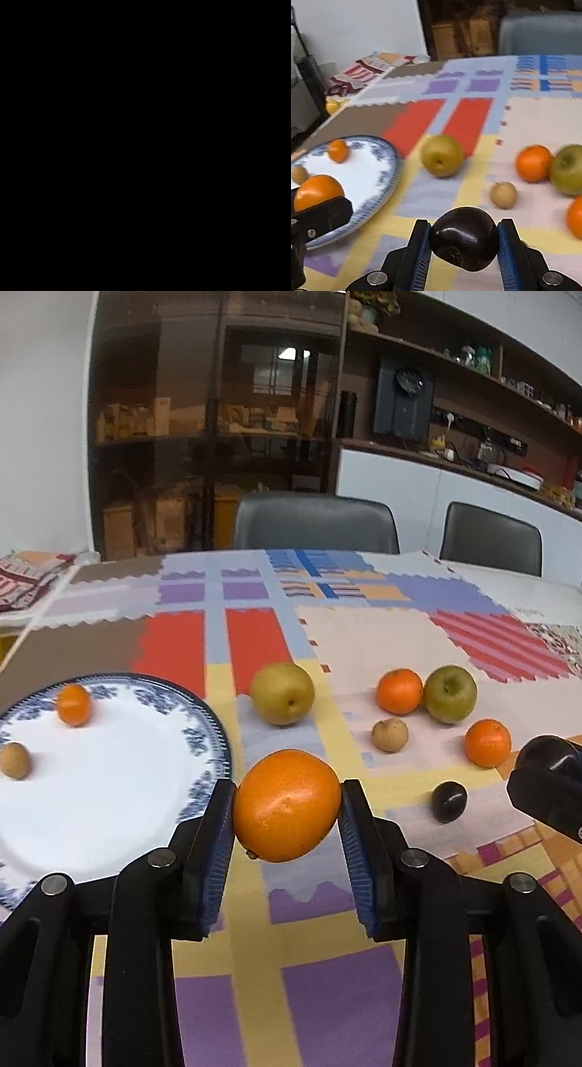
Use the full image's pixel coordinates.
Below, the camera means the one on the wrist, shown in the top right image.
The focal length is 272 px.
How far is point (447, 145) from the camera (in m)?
0.296
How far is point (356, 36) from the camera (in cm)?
169.7
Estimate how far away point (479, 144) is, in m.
0.361
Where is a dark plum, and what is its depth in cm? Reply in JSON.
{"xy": [464, 239], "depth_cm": 10.7}
